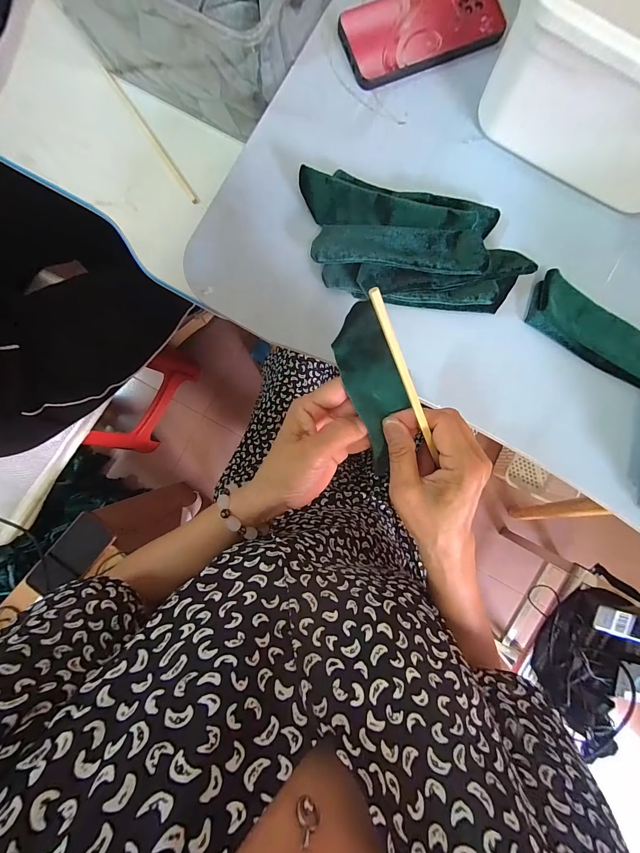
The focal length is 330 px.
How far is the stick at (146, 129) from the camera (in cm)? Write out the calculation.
Endpoints: (105, 70), (198, 203)
Actual size ~ 20.6 cm
Size in the image = sqrt((198 - 105)**2 + (203 - 70)**2) = 162 px
Distance from the camera = focal length * actual size / size in the image = 330 * 20.6 / 162 = 42.0 cm
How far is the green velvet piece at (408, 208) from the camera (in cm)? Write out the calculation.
Endpoints: (300, 192), (497, 224)
Actual size ~ 20.4 cm
Size in the image = sqrt((497 - 300)**2 + (224 - 192)**2) = 200 px
Distance from the camera = focal length * actual size / size in the image = 330 * 20.4 / 200 = 33.7 cm
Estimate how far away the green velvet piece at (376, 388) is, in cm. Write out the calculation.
Endpoints: (365, 300), (383, 475)
Actual size ~ 14.3 cm
Size in the image = sqrt((383 - 365)**2 + (475 - 300)**2) = 176 px
Distance from the camera = focal length * actual size / size in the image = 330 * 14.3 / 176 = 26.8 cm
